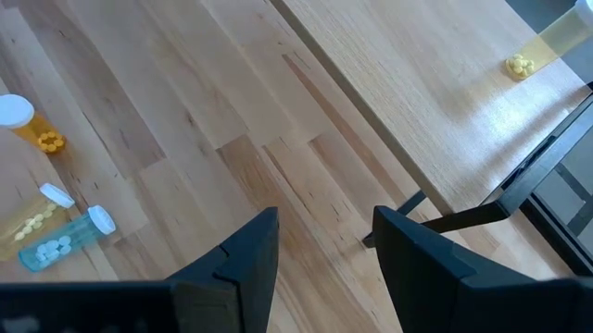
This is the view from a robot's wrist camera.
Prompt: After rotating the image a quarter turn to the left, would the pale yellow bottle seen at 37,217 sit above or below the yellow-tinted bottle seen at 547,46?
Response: Below.

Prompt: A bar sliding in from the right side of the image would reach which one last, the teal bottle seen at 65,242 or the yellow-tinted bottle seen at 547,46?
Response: The teal bottle.

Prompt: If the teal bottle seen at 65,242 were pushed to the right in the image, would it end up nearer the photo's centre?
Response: Yes.

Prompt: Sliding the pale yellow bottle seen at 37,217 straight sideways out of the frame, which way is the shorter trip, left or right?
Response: Left.

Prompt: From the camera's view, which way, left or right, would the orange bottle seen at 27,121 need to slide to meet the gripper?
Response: Right.

